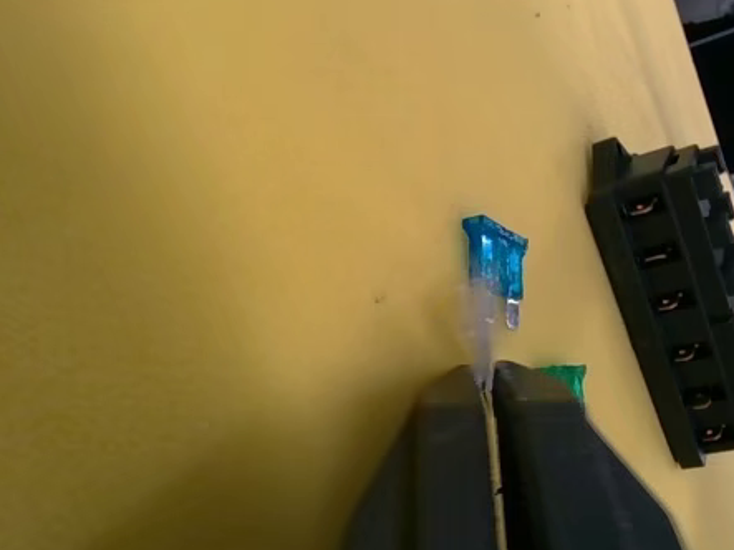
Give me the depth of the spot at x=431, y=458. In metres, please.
0.070 metres
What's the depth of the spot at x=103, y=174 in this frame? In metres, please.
0.065 metres
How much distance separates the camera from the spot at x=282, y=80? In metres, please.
0.088 metres
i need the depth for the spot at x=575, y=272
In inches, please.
6.2 inches
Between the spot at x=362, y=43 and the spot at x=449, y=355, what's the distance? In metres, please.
0.051 metres
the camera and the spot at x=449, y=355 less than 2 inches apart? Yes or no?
no
